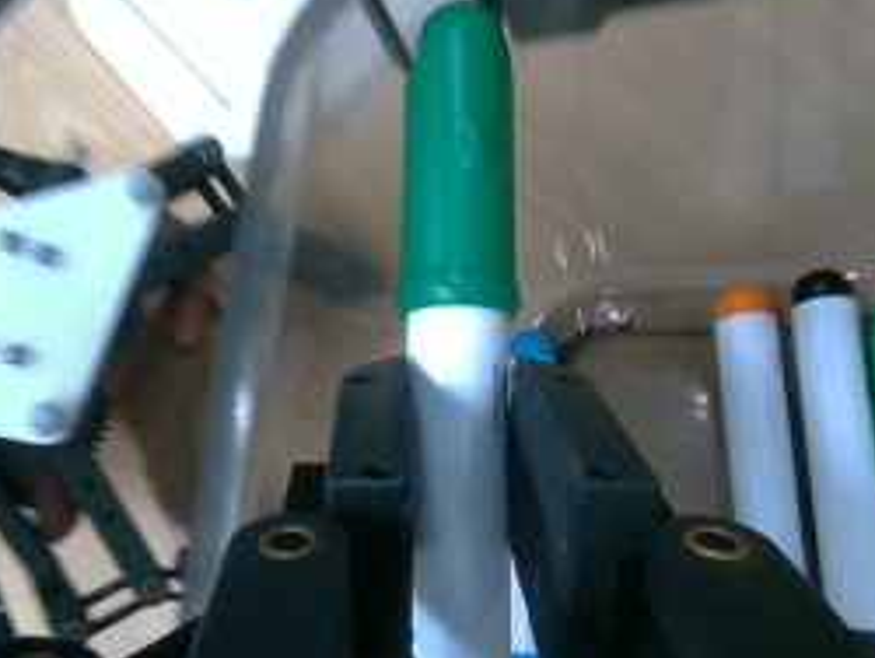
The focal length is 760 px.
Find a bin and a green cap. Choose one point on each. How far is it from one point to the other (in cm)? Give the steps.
Bin: pixel (253, 383), depth ≈ 12.0 cm
Green cap: pixel (460, 162), depth ≈ 10.1 cm
Difference across the image ≈ 4.2 cm
Depth difference = 12.0 - 10.1 = 1.9 cm
Distance = √(difference across the image² + depth difference²) = √(4.2² + 1.9²) = 4.6 cm
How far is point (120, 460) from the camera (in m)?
0.28
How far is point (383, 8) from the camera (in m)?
0.14
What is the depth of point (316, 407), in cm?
26.0
